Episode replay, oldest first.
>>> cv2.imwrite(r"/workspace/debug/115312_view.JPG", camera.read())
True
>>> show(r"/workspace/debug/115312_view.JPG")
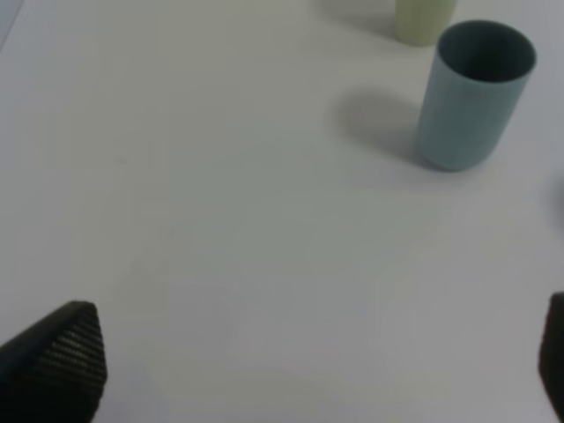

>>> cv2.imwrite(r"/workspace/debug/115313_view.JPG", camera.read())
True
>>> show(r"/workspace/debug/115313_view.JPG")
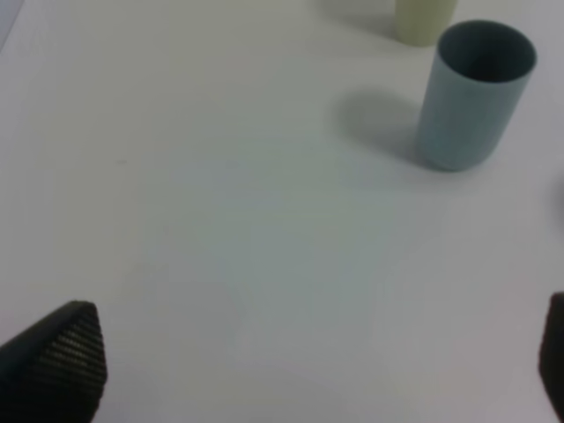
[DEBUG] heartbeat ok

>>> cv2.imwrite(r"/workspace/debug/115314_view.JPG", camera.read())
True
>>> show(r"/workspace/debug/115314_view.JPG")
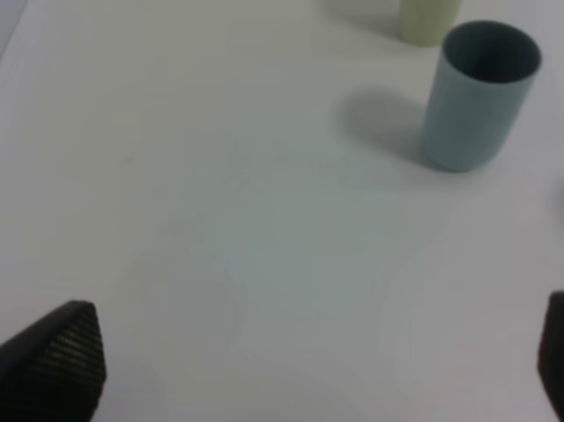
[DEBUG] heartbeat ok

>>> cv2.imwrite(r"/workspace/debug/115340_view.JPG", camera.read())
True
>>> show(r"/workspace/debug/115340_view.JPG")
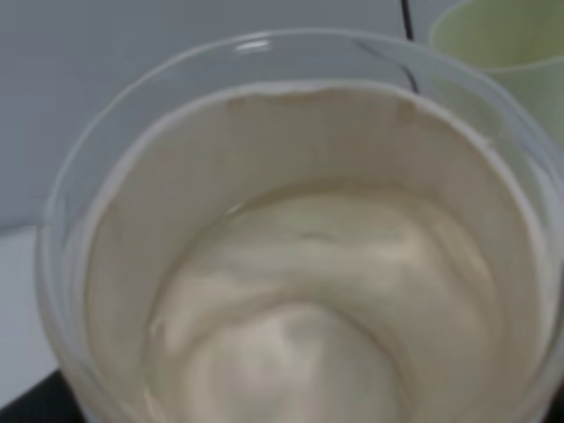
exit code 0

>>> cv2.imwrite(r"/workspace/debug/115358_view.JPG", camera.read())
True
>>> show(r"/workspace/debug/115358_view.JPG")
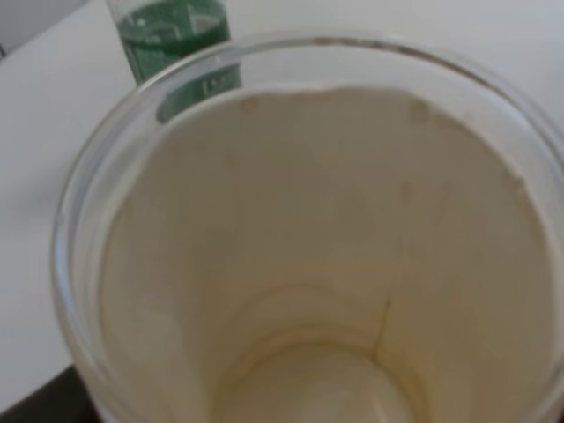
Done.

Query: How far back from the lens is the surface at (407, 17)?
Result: About 51.1cm
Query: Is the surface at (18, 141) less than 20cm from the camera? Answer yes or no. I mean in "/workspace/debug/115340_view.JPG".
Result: No
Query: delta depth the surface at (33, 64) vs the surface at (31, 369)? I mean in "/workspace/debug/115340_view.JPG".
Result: About 8.8cm
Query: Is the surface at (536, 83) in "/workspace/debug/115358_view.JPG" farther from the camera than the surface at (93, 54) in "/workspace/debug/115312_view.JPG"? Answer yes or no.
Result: No
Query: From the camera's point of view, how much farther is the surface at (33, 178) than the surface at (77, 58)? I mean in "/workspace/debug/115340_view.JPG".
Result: About 7.5cm
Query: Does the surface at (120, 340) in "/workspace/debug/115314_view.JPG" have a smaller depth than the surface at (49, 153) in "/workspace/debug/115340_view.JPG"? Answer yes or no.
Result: Yes
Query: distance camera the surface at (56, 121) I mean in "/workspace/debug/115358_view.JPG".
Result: About 41.2cm
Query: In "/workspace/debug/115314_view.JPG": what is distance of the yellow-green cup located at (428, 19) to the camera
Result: About 51.9cm
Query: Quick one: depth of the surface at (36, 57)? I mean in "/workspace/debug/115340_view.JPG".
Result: About 41.0cm
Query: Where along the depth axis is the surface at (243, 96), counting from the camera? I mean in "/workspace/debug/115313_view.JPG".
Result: About 51.0cm
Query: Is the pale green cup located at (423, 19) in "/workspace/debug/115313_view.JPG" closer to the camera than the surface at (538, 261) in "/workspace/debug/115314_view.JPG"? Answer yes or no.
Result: No
